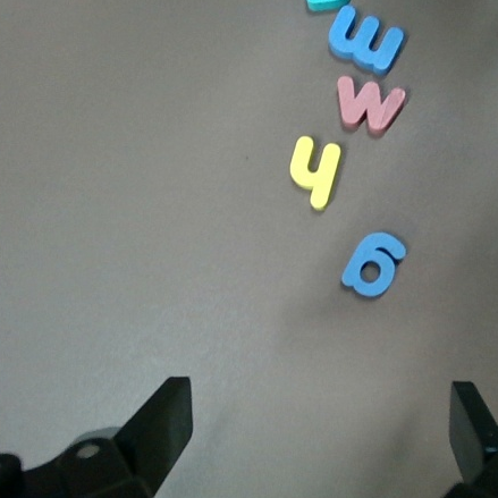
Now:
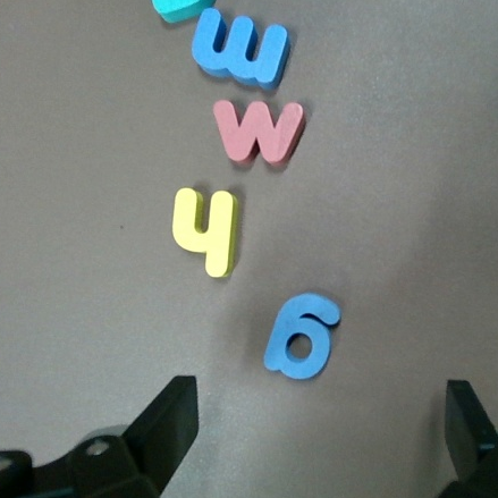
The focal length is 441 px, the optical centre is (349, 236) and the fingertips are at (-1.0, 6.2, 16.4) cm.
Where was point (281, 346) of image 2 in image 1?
[357, 268]
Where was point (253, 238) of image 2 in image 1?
[348, 185]
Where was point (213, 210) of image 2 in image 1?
[324, 157]
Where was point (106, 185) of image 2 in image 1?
[241, 124]
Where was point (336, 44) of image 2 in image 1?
[438, 51]
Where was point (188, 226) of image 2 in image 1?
[303, 166]
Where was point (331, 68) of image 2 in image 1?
[431, 68]
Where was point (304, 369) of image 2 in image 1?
[371, 288]
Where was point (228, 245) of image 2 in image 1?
[330, 185]
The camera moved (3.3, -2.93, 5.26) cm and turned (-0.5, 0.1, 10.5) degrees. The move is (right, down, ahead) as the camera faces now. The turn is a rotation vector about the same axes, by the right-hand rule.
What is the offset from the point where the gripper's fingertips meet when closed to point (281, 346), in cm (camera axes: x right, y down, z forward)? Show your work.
In image 1: (357, 268)
Lens distortion: small
With the camera's turn undone = (357, 268) rotated by (0.5, -0.1, -10.5) degrees = (362, 262)
Disparity in y = 262 − 346 = -84 px
Pixels from centre = 262 − 236 = 26 px
Depth = (focal length × move down − pixels from centre × move ahead) ÷ disparity = (441 × (-2.93) − 26 × 5.26) ÷ (-84) = (-1292.13 − 136.76) ÷ (-84) = -1428.89 ÷ (-84) = 17.0 cm
Right of the camera = (x − centre x) × depth ÷ focal length = (281 − 349) × 17.0 ÷ 441 = -2.6 cm
Down from the camera = (y − centre y) × depth ÷ focal length = (346 − 236) × 17.0 ÷ 441 = 4.2 cm
Offset = (right, down, depth) − fingertips = (-2.6, 4.2, 17.0) − (-1.0, 6.2, 16.4) = (-1.6, -2.0, 0.6) cm
Would closing now pinch that exact spot? no
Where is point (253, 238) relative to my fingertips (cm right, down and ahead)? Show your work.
In image 1: (348, 185)
Lens distortion: small
With the camera's turn undone = (348, 185) rotated by (0.5, -0.1, -10.5) degrees = (338, 182)
Disparity in x = 338 − 253 = 85 px
Pixels from centre = 338 − 349 = -11 px
Depth = (focal length × move right − pixels from centre × move ahead) ÷ disparity = (441 × 3.3 − (-11) × 5.26) ÷ 85 = (1455.3 − (-57.86)) ÷ 85 = 1513.16 ÷ 85 = 17.8 cm
Right of the camera = (x − centre x) × depth ÷ focal length = (253 − 349) × 17.8 ÷ 441 = -3.9 cm
Down from the camera = (y − centre y) × depth ÷ focal length = (238 − 236) × 17.8 ÷ 441 = 0.1 cm
Offset = (right, down, depth) − fingertips = (-3.9, 0.1, 17.8) − (-1.0, 6.2, 16.4) = (-2.9, -6.1, 1.4) cm
Would closing now pinch that exact spot? no
